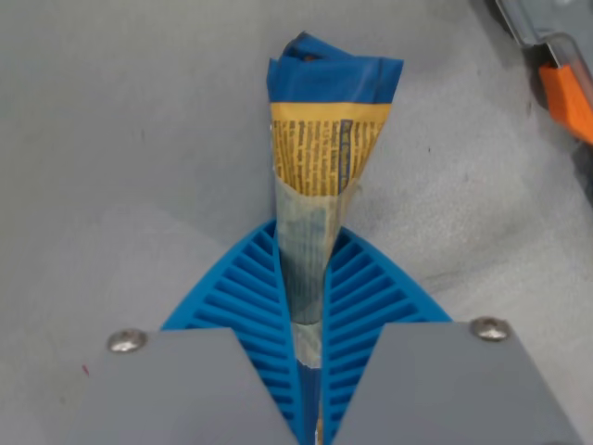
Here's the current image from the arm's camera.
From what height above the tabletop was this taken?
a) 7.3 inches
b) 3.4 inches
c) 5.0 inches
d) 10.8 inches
a

